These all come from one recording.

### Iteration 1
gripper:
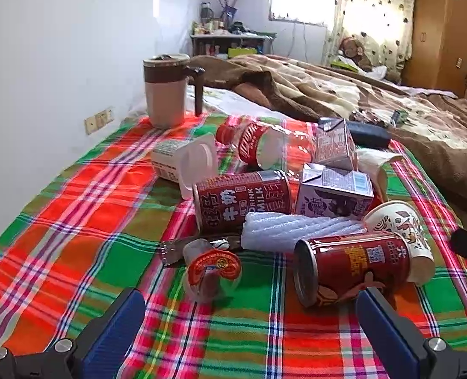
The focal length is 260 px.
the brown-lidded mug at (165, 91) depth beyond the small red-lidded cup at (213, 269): 10.3 inches
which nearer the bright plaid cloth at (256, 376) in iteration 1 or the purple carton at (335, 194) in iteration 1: the bright plaid cloth

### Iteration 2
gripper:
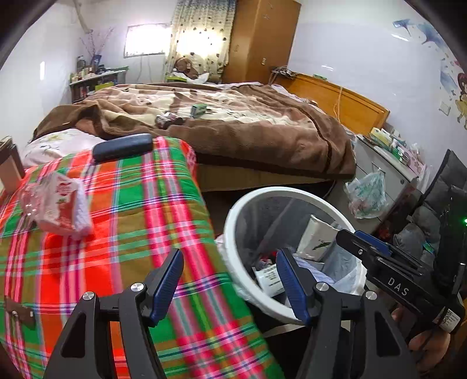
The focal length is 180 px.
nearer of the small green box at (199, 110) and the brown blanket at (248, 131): the brown blanket
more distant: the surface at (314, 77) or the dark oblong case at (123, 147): the surface at (314, 77)
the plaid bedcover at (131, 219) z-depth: 8.6 inches
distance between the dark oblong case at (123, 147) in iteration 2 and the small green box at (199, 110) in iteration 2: 20.8 inches
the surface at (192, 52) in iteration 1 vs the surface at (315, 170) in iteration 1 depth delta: 80.4 inches
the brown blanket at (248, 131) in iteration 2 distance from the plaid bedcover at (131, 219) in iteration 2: 21.8 inches
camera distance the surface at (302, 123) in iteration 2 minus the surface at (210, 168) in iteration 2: 9.9 inches
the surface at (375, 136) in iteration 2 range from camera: 28.5 inches
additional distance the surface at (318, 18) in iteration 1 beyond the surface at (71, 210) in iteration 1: 75.4 inches
